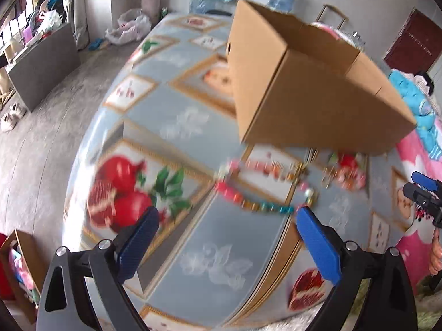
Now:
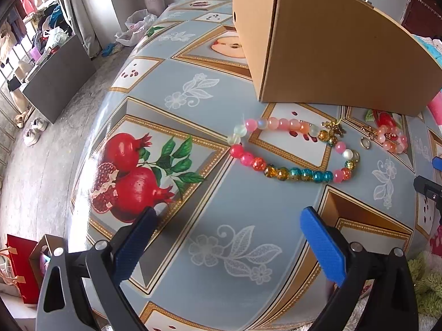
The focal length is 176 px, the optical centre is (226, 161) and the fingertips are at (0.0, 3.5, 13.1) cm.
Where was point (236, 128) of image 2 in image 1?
[221, 166]
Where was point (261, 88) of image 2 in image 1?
[246, 132]
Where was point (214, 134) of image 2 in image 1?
[203, 167]
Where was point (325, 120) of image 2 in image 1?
[294, 161]
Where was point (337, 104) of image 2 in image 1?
[307, 147]
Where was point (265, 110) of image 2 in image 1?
[245, 150]
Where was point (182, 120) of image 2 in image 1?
[175, 151]
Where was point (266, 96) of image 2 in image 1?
[248, 139]
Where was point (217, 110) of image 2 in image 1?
[206, 146]
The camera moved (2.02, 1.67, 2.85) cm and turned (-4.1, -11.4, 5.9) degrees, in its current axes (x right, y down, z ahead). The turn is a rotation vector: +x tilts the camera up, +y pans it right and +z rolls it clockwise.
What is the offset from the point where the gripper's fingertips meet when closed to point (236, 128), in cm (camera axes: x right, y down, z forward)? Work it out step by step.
Same point in image 1: (221, 166)
Lens distortion: small
Without the rotation = (221, 166) rotated by (4.1, 11.4, -5.9) degrees = (256, 152)
Disparity in y = 152 - 128 = 24 px
Pixels from centre = 152 - 161 = -9 px
Depth = (focal length * move down - pixels from centre * move ahead) / disparity = (176 * 1.67 - (-9) * 2.85) / 24 = (293.92 - (-25.65)) / 24 = 319.57 / 24 = 13.3 cm
Right of the camera = (x - centre x) * depth / focal length = (236 - 226) * 13.3 / 176 = 0.8 cm
Down from the camera = (y - centre y) * depth / focal length = (128 - 161) * 13.3 / 176 = -2.5 cm
From the fingertips = (right, down, depth) - fingertips = (0.8, -2.5, 13.3) - (0.0, 3.5, 13.1) = (0.8, -6.0, 0.2) cm
Between the fingers? no
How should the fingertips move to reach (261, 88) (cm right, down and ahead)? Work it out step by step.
Same point in image 1: (246, 132)
Lens distortion: too large to triangulate
Depth ~ 13.7 cm
Right of the camera ~ 3.0 cm
Down from the camera ~ -6.2 cm
From the fingertips = (right, down, depth) - fingertips = (3.0, -6.2, 13.7) - (0.0, 3.5, 13.1) = (3.0, -9.7, 0.6) cm
Between the fingers? no
